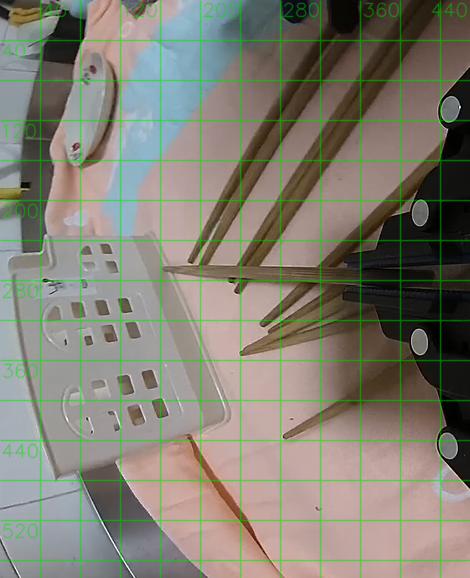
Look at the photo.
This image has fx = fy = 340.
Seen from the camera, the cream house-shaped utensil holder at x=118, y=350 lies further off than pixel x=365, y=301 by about 13 centimetres.
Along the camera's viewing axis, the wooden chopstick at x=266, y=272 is 19 centimetres out.
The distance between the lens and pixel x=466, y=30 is 9 centimetres.
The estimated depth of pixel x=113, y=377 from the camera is 22 centimetres.
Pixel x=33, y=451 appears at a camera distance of 26 centimetres.
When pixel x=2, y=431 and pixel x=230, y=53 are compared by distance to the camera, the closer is pixel x=230, y=53.
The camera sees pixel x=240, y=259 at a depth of 22 centimetres.
